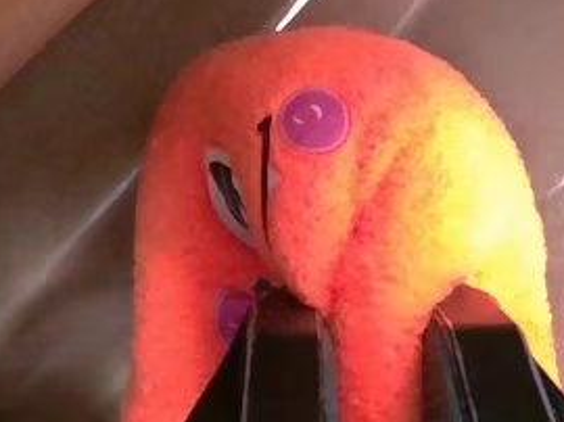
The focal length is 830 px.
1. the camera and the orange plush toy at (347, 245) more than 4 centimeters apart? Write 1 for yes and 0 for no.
1
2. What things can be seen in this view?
A fuzzy orange item with purple dots and a black-and-white patch, two dark gripper fingers, and a shiny grey-brown surface beneath.
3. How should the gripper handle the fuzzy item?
Close gently on a fold of the soft fabric and lift slowly, since it is likely to bend and sag.
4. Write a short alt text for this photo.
A robot gripper reaches for a fuzzy orange item with purple dots, lying on a shiny grey-brown surface.
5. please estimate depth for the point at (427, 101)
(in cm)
9.4
